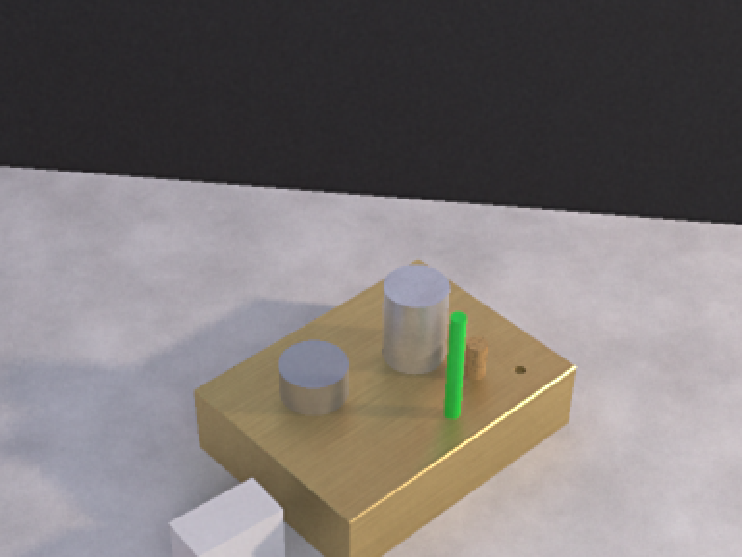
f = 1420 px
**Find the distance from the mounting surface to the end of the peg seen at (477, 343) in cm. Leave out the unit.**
2

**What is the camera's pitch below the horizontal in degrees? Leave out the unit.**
40

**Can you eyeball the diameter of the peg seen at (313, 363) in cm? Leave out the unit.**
4

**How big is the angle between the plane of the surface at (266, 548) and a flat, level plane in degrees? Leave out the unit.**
90

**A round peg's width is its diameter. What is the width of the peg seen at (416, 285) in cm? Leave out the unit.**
3

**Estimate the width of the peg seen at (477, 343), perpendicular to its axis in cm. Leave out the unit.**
1

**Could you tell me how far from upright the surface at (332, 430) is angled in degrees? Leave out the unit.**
90

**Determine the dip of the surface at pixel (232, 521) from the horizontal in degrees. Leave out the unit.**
0

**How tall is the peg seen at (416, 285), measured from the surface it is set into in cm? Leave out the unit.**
5

